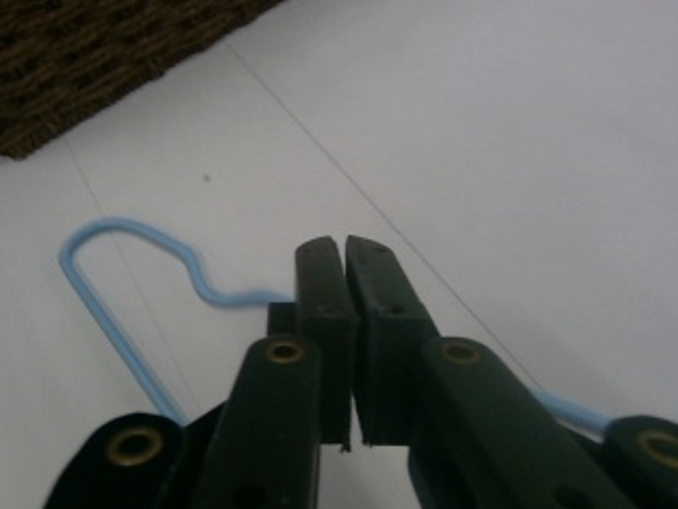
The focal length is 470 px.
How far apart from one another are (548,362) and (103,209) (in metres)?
0.178

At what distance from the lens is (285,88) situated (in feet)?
0.700

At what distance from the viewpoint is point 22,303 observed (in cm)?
17.7

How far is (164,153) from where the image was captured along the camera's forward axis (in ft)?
0.669

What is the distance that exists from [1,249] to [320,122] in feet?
0.484

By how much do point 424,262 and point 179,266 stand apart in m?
0.092

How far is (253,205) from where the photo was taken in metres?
0.187

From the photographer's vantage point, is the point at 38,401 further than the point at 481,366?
Yes

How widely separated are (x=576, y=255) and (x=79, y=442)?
0.589 ft

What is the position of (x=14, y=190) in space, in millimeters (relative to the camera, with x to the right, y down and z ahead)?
(-149, -29, 203)

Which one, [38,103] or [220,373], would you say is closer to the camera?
[220,373]

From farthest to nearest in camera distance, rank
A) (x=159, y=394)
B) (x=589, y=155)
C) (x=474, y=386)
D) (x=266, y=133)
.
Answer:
(x=266, y=133)
(x=589, y=155)
(x=159, y=394)
(x=474, y=386)

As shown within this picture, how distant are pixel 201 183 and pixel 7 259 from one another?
88 mm

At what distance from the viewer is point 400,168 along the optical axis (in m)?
0.188

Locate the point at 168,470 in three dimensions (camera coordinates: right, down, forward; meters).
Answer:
(-0.018, 0.023, 0.049)

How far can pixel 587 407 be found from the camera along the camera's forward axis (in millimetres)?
145

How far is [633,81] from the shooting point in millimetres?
195

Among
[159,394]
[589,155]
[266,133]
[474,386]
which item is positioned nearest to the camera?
[474,386]

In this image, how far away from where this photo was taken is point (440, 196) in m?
0.181

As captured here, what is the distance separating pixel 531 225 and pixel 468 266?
0.090ft

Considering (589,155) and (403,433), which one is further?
(589,155)

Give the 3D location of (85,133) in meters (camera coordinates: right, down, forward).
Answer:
(-0.120, -0.057, 0.214)

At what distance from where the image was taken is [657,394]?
145 millimetres
